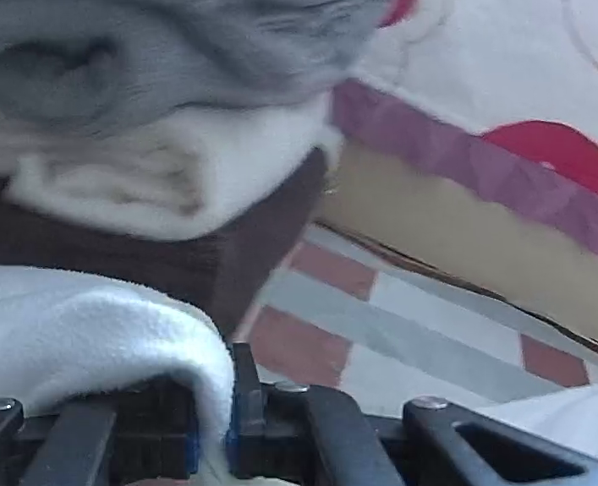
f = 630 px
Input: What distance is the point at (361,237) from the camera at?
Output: 0.586 m
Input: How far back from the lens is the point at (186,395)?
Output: 0.108 m
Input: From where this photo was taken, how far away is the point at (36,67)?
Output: 0.199 m
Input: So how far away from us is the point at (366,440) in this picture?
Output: 0.088 m
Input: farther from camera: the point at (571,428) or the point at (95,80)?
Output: The point at (571,428)
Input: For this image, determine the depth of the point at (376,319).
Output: 0.458 m
